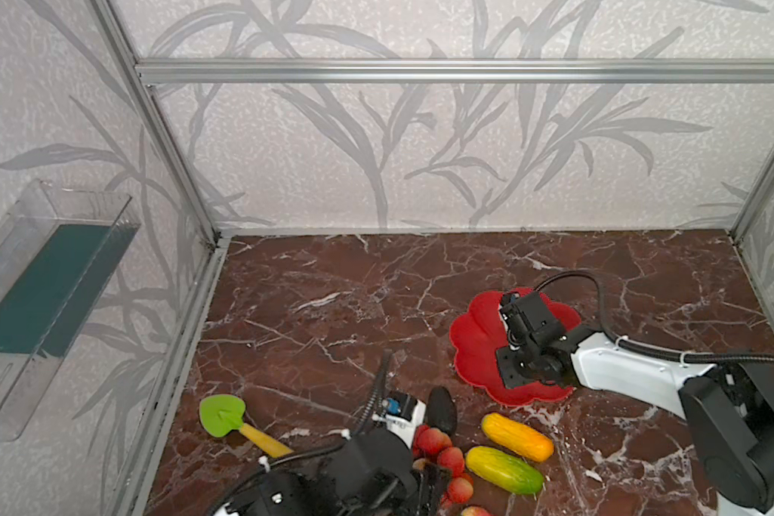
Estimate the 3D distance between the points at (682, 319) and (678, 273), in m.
0.129
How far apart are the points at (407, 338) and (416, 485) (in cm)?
43.9
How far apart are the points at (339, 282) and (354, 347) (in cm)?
16.6
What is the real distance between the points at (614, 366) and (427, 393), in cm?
41.2
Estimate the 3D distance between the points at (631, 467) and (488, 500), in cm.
24.1
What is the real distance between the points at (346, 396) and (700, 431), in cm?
62.7
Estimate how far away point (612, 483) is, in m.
0.891
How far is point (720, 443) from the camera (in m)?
0.506
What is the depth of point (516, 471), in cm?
86.2
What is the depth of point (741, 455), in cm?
50.5
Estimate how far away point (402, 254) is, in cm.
120.5
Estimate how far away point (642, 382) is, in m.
0.610
